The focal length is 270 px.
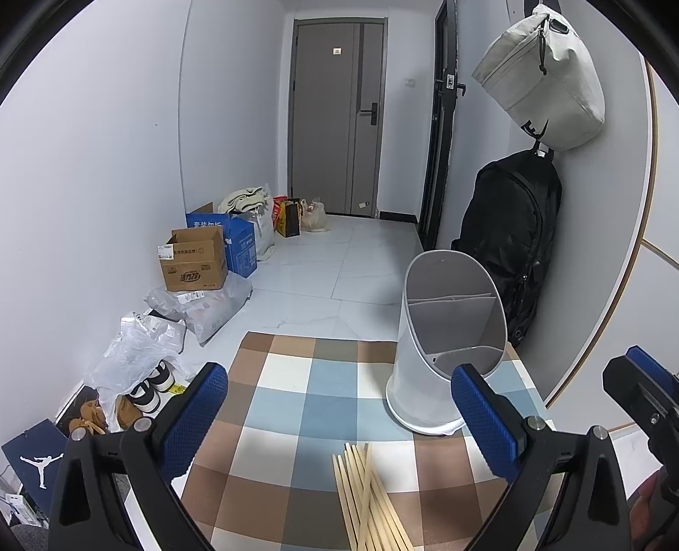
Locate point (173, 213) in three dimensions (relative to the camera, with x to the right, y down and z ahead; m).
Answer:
(-0.770, -0.302, 1.061)

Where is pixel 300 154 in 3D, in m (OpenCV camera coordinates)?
(-0.369, -1.149, 2.348)

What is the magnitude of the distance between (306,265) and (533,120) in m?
1.37

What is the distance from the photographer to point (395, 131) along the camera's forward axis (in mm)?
2110

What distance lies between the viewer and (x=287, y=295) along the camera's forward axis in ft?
4.18

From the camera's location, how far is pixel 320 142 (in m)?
2.26

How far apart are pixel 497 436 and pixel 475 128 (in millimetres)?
1168

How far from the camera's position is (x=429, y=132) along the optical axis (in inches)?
80.75

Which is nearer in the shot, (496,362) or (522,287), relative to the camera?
(496,362)

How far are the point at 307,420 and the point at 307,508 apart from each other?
0.352 ft

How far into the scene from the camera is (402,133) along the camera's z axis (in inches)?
82.86

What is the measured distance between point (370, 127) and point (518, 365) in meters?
2.31

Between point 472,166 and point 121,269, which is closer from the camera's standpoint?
point 121,269

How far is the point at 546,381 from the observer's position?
0.37 meters

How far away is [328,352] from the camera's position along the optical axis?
378 millimetres

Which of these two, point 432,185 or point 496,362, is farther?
point 432,185

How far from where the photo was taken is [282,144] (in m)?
2.26

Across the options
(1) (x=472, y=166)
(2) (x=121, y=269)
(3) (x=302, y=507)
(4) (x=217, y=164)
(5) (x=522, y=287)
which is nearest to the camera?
(3) (x=302, y=507)

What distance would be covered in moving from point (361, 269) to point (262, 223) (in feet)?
2.07

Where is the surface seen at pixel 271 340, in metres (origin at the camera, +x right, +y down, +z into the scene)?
(-0.103, 0.098, 0.390)

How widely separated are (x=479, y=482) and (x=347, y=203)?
2495 mm

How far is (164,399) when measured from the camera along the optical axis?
671 millimetres

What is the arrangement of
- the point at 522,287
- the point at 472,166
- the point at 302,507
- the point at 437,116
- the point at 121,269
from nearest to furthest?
the point at 302,507 < the point at 522,287 < the point at 121,269 < the point at 472,166 < the point at 437,116
